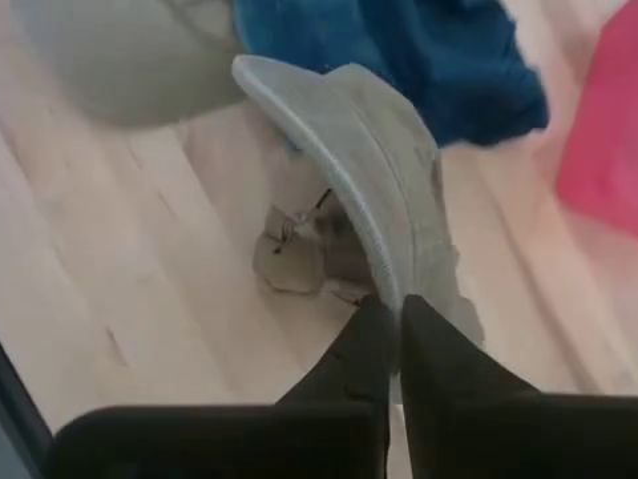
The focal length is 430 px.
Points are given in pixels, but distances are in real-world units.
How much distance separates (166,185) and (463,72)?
0.205m

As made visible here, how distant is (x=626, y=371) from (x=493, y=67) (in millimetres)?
262

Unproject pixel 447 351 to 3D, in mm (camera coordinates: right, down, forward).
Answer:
(22, 19, 72)

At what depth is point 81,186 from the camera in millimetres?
283

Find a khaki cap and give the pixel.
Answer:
[370, 147]

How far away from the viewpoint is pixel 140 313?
28.3 centimetres

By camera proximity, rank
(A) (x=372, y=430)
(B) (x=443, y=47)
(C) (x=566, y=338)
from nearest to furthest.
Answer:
(A) (x=372, y=430) → (B) (x=443, y=47) → (C) (x=566, y=338)

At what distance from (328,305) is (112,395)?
14.9cm

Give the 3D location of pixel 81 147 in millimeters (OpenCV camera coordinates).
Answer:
(-151, -59, 284)

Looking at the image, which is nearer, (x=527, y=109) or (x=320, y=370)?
(x=320, y=370)

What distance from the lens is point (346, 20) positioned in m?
0.267

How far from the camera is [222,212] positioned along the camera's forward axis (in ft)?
0.961

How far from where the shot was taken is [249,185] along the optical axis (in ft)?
0.971

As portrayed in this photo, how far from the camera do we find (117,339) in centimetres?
28.0

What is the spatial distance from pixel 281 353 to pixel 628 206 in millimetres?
290

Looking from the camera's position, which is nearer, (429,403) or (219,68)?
(429,403)

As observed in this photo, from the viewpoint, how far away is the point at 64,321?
10.89 inches

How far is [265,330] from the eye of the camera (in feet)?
0.958
